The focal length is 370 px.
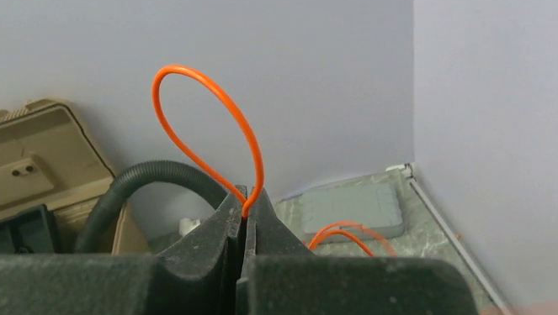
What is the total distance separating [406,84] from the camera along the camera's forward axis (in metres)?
0.745

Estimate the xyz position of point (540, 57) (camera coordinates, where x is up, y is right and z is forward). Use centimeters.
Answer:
(11.0, 28.7, 40.7)

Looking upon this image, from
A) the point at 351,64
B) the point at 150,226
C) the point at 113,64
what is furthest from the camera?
the point at 150,226

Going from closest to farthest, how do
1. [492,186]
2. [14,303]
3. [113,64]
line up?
[14,303] < [492,186] < [113,64]

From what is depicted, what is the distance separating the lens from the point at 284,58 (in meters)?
0.664

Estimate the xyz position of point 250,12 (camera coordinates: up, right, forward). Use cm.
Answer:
(24.4, -4.8, 60.2)

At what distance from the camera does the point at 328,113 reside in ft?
2.483

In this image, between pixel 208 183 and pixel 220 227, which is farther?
pixel 208 183

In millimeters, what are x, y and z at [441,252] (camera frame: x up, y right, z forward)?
(-177, 303, 698)

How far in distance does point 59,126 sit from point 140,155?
6.21 inches

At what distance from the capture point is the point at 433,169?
2.543 ft

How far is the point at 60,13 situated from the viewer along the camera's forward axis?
1.805 ft

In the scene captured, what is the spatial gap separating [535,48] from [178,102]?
0.545 metres

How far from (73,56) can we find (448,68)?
0.622 m

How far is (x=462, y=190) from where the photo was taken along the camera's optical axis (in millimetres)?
680

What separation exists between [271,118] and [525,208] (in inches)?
17.51

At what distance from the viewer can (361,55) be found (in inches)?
27.07

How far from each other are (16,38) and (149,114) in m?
0.243

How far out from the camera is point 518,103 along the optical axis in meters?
0.463

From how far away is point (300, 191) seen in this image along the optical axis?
88.6cm

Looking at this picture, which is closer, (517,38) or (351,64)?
(517,38)

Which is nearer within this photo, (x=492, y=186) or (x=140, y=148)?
(x=492, y=186)

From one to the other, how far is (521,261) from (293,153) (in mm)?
444
